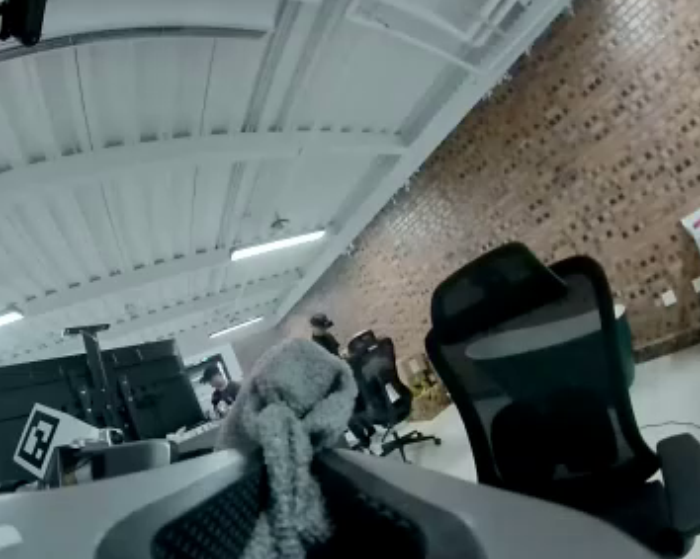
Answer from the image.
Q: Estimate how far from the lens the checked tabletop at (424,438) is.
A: not in view
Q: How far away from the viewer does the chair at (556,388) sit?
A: 0.65 m
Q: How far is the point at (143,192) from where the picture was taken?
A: 1.99 m
